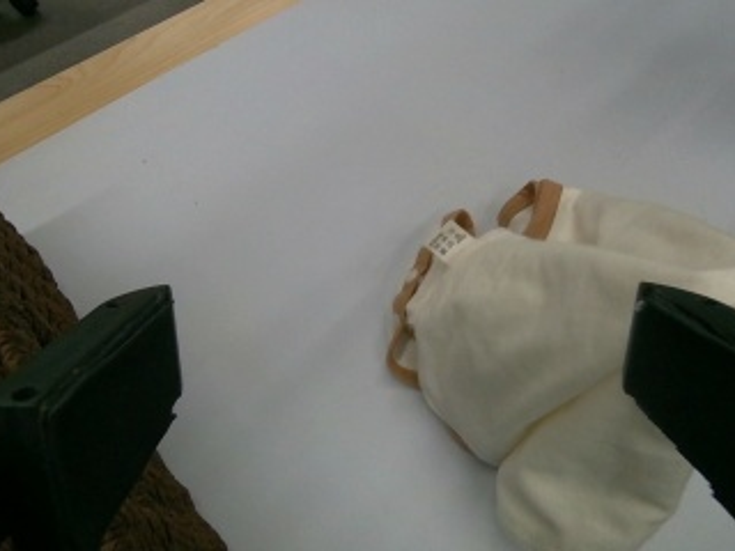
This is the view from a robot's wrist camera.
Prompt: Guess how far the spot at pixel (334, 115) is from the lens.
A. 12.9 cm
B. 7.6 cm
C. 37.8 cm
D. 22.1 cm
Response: C

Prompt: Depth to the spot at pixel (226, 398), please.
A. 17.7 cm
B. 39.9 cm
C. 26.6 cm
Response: C

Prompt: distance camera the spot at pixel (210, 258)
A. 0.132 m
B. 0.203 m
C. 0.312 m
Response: C

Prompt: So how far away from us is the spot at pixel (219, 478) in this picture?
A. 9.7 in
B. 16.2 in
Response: A

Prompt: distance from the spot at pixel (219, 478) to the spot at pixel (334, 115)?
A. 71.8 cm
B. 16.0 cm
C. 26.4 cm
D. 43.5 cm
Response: C

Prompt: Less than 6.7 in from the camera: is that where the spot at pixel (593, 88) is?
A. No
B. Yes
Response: A

